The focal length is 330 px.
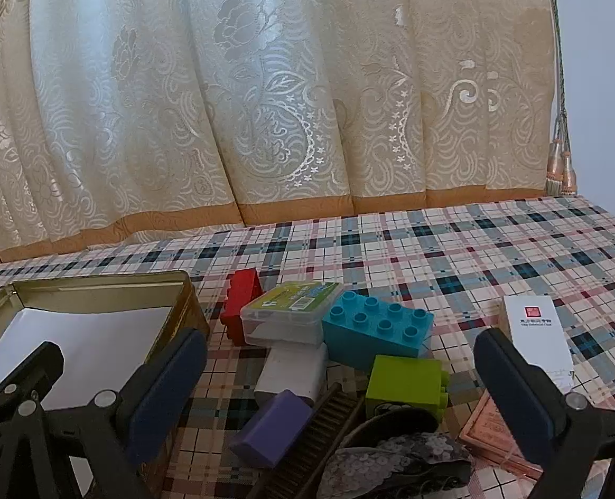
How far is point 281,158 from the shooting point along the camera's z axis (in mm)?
382

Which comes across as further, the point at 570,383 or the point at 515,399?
the point at 570,383

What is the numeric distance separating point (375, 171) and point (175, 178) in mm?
262

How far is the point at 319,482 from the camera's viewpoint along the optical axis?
0.13 meters

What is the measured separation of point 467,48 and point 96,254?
0.58 meters

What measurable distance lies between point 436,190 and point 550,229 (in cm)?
16.2

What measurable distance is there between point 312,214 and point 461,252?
194 mm

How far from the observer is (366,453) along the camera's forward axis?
122 millimetres

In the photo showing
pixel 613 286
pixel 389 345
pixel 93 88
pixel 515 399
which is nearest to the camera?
pixel 515 399

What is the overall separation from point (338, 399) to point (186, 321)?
0.12 meters

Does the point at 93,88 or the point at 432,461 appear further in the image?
the point at 93,88

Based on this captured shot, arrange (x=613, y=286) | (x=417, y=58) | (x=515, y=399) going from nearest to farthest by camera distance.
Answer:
1. (x=515, y=399)
2. (x=613, y=286)
3. (x=417, y=58)

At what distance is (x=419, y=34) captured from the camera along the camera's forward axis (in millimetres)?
293

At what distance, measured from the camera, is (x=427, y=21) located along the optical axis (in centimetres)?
28.2

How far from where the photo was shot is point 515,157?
36.6 cm

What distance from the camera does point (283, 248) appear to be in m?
0.37

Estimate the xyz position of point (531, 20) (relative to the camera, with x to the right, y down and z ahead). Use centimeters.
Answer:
(27.4, -28.8, 25.6)

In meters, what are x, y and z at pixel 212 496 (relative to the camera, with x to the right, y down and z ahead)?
(-0.055, 0.133, 0.133)

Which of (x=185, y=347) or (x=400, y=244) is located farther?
(x=400, y=244)

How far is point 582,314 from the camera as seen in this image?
193 millimetres

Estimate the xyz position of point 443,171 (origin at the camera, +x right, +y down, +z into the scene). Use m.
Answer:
(0.174, -0.101, 0.384)

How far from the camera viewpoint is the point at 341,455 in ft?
0.41

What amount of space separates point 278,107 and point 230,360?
27.2 cm
